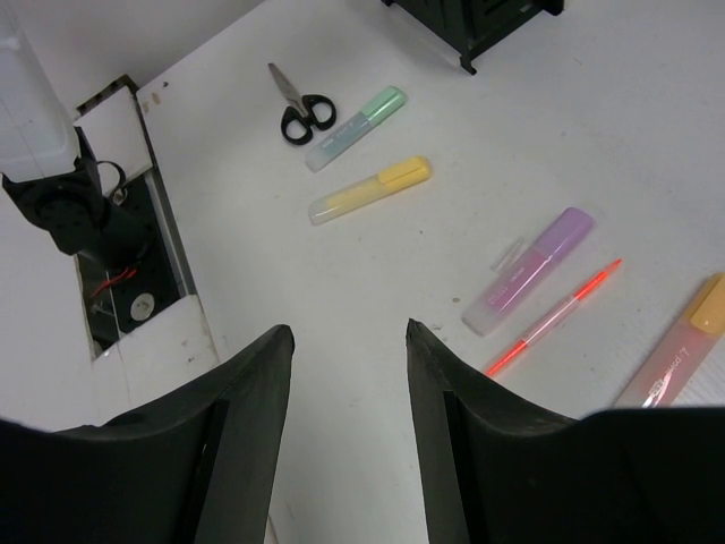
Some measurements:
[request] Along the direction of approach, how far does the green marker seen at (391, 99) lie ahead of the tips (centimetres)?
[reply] 34.1 cm
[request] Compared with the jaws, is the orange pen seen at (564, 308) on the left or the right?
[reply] right
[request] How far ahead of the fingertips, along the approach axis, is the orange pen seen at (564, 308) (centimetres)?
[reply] 10.4 cm
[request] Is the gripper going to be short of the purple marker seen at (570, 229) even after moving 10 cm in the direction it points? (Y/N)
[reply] Y
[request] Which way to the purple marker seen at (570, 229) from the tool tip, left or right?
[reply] right
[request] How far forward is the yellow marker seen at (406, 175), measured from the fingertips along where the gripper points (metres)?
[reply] 0.245 m
